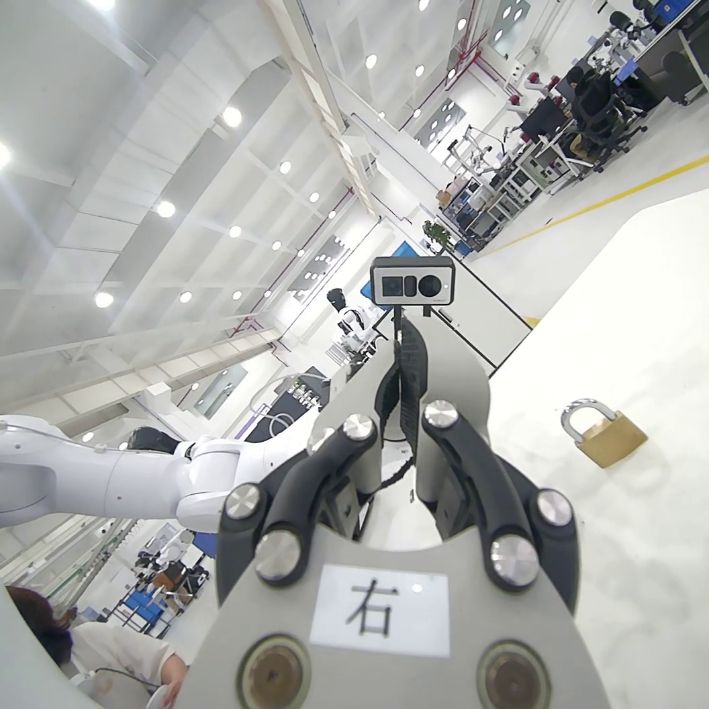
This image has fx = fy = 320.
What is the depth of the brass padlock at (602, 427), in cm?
26.1
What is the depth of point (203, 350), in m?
5.83
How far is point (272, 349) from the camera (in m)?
6.11
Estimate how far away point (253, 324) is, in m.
6.30
